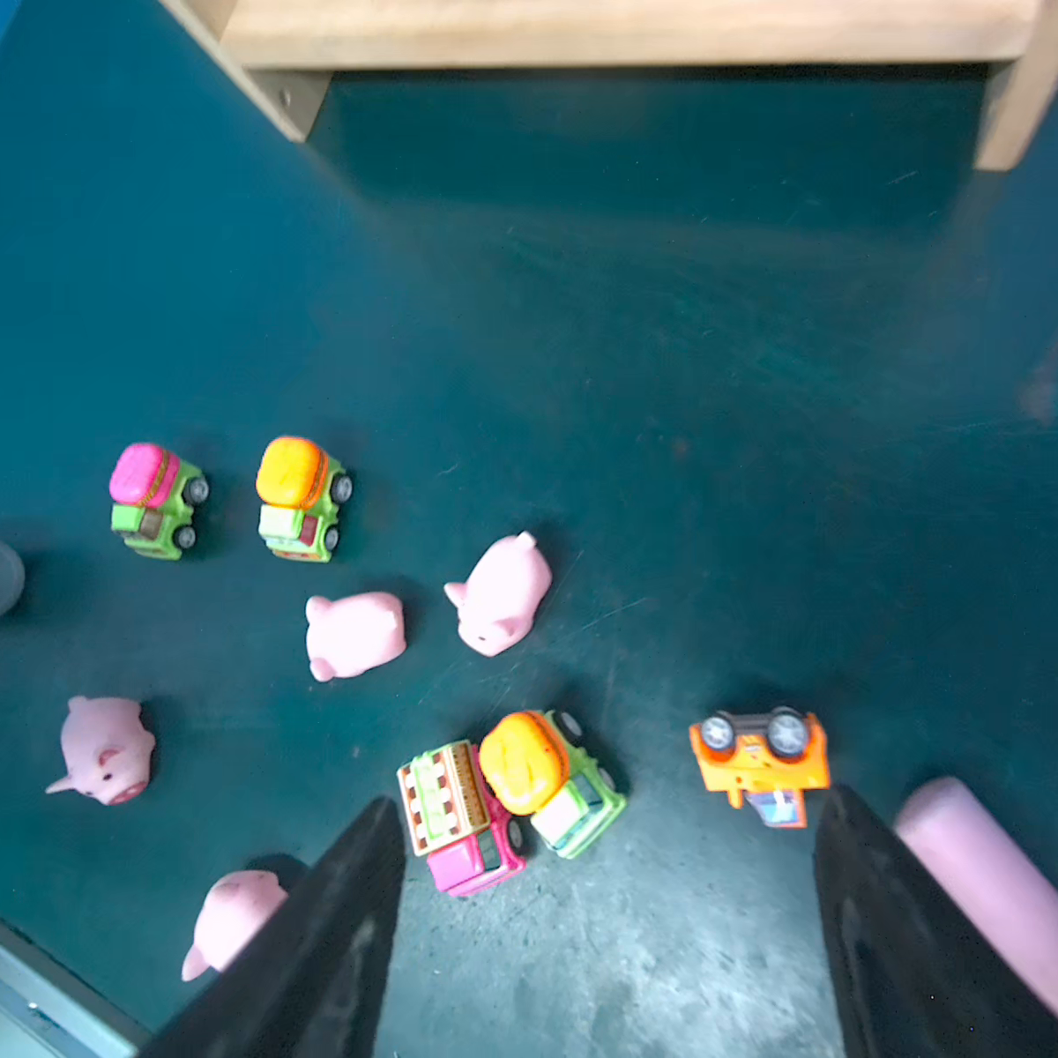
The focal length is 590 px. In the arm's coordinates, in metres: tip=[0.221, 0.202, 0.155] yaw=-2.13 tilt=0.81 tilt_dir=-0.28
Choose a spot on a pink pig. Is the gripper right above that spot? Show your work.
Pink pig: pixel (104, 736)
Going straight down, the gripper lands at: (692, 742)
Offset right in the picture ≈ -0.269 m
Offset up in the picture ≈ -0.002 m
Picture right, in the arm's axes = (cos(yaw), sin(yaw)) = (cos(-2.13), sin(-2.13)) = (-0.531, -0.848)
Picture up, in the arm's axes = (-sin(yaw), cos(yaw)) = (0.848, -0.531)
Move = offset right · picture right + offset up · picture up = -0.269 · (-0.531, -0.848) + (-0.002) · (0.848, -0.531) = (0.141, 0.229) m
Goal = tip + move = (0.221, 0.202) + (0.141, 0.229) = (0.362, 0.431) m
Length of the move = √(0.141² + 0.229²) = 0.269 m
Lined up (within 0.02 m)? 0.269 ≥ 0.02, so no
